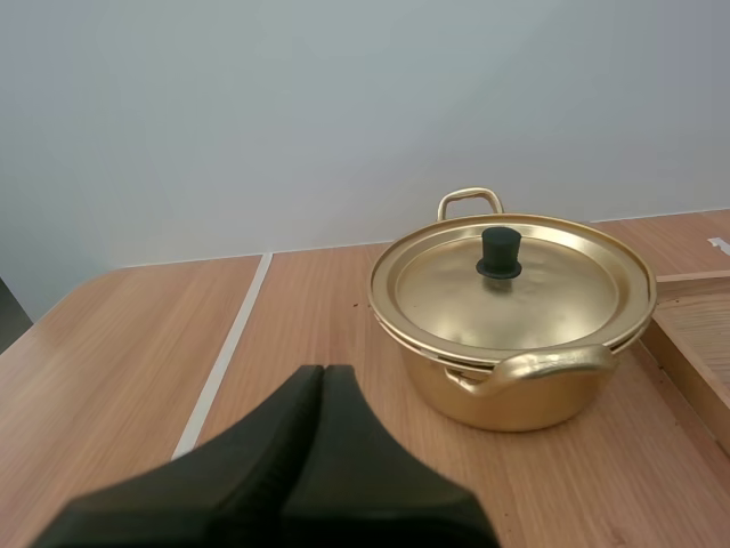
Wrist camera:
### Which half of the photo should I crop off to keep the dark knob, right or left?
left

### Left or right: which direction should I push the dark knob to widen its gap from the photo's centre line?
right

